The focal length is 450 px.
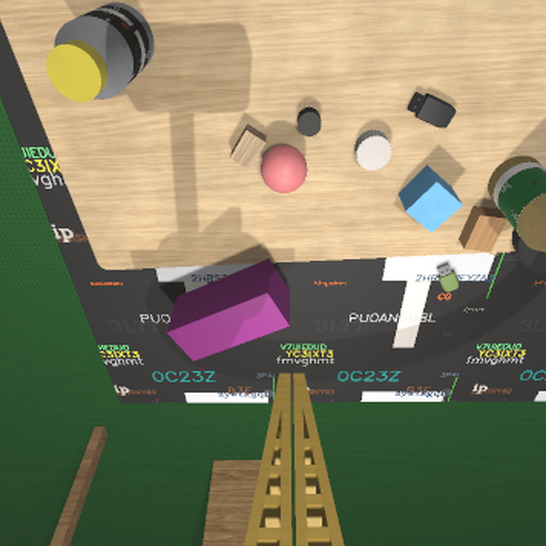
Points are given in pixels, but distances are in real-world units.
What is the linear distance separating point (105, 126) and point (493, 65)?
0.318 meters

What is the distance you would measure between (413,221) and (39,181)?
1.158 ft

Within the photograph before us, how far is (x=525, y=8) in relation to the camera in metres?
0.337

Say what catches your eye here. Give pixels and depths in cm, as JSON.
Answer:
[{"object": "block", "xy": [249, 146], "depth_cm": 38.6}, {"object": "plug", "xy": [431, 109], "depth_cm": 37.1}, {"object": "cap", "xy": [309, 121], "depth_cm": 37.5}, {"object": "cube", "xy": [430, 198], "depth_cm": 38.8}, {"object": "bottle", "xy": [100, 52], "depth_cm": 28.1}, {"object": "ball", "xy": [284, 169], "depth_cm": 37.3}]

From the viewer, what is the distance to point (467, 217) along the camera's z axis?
1.432ft

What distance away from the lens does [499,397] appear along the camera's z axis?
0.599m

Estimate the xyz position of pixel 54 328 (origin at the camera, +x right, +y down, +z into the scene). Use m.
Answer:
(-0.739, 0.195, 1.546)

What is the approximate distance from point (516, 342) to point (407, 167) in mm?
284

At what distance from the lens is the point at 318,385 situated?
1.938 feet

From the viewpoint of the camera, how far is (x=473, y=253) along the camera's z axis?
1.517 feet

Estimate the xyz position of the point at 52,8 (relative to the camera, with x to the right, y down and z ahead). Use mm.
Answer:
(-158, -189, 348)

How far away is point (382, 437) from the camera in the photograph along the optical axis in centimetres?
189.5

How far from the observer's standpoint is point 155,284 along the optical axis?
49.6 cm

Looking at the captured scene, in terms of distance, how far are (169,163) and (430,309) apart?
12.60 inches

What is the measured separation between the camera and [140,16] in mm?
345
